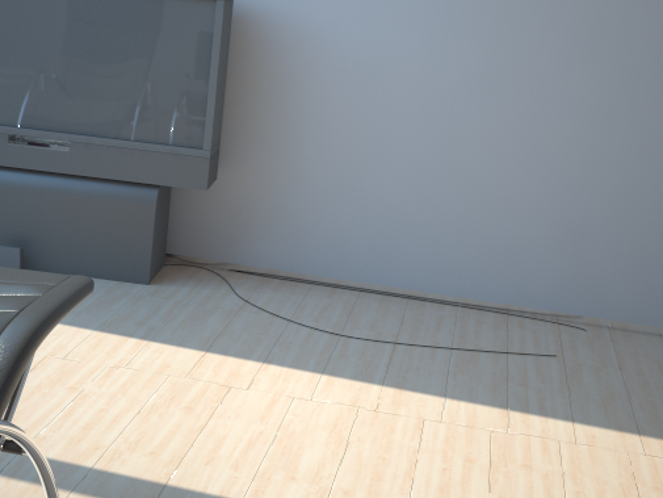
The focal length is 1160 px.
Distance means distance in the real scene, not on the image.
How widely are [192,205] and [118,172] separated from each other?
564 millimetres

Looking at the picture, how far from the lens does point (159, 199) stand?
568 centimetres

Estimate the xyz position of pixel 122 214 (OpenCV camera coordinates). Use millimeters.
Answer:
(-1015, -166, 5630)

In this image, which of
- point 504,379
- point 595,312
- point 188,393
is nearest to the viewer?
point 188,393

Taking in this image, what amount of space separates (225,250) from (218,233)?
96 mm

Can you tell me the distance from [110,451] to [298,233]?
7.73ft

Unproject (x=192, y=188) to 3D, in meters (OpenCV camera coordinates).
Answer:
(-0.67, -0.29, 5.61)

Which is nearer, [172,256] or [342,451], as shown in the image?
[342,451]

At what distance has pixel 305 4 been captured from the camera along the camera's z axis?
5.74m

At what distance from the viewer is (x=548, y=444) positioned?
4344 millimetres

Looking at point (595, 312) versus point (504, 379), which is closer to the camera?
point (504, 379)

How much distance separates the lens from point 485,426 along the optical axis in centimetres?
445

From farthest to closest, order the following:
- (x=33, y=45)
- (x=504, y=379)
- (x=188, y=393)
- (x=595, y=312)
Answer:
(x=595, y=312)
(x=33, y=45)
(x=504, y=379)
(x=188, y=393)

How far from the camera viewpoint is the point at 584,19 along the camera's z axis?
219 inches

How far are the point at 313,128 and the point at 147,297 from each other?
120 cm

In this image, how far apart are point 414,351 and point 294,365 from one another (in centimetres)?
63

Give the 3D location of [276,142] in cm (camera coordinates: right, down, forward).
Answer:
(-28, -54, 592)

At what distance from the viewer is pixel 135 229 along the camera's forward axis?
564 cm

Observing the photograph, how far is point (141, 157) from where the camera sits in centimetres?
559

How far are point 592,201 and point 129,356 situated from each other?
2439 mm

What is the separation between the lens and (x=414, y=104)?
5.78 meters

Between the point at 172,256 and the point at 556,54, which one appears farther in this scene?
the point at 172,256

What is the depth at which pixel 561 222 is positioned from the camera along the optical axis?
581cm
